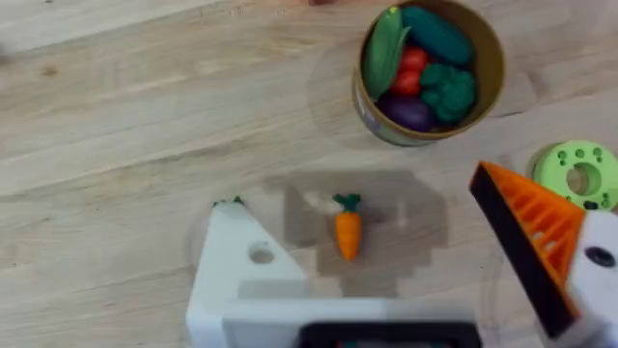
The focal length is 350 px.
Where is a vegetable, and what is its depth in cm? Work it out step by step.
Pixel: (349, 228)
Edges: (347, 195), (348, 260)
Span in the image = √((348 - 347)² + (260 - 195)²) = 65 px
True span ≈ 7.8 cm
Distance = focal length × true span / span in the image = 350 × 7.8 / 65 = 42.0 cm
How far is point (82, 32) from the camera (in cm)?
50.2
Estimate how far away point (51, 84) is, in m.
0.49
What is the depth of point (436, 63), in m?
0.39
